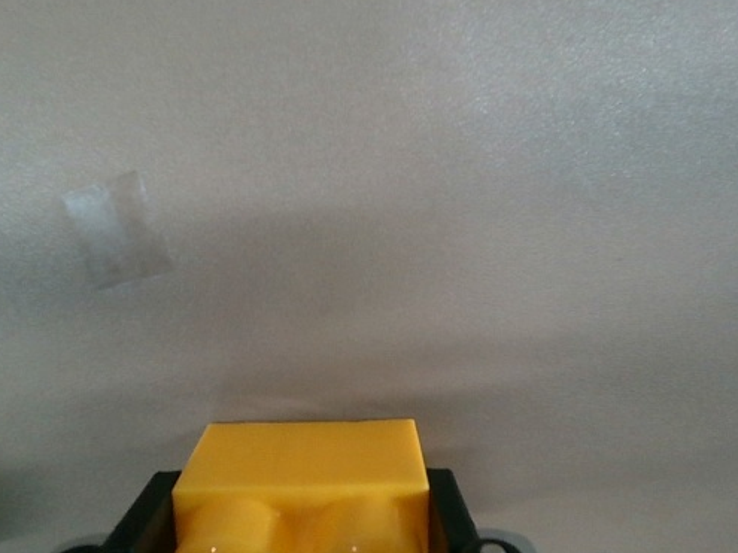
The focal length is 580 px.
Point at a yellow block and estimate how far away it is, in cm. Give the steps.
Position in the image: (292, 509)
Edges: (176, 523), (427, 523)
Size in the image = 427 - 176 = 251 px
Real size ≈ 6.0 cm
Depth = focal length × real size / size in the image = 580 × 6.0 / 251 = 13.9 cm
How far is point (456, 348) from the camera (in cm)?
17.0
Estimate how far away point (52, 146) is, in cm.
16.0
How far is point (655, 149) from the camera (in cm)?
16.1
